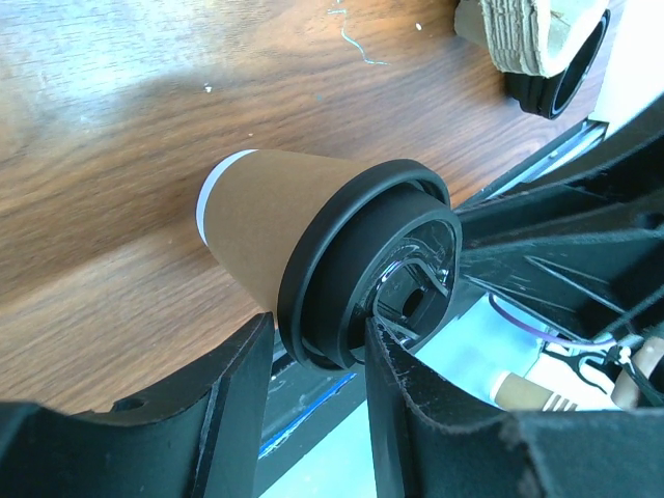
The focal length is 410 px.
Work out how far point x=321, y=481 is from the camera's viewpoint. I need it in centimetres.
39.1
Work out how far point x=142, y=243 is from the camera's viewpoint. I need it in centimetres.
18.2
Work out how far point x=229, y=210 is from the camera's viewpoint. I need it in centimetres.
16.8
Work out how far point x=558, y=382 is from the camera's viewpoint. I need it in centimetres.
95.5
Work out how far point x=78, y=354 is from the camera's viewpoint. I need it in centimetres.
18.1
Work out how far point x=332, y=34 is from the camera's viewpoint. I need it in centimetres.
21.1
